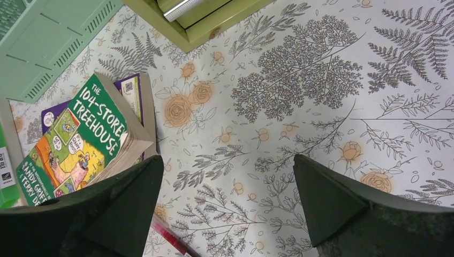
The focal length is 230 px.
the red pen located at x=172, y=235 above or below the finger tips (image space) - below
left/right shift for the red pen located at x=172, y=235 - left: 7.1 centimetres
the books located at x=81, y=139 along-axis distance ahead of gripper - 10.0 centimetres
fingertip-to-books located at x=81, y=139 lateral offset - left: 19.0 centimetres
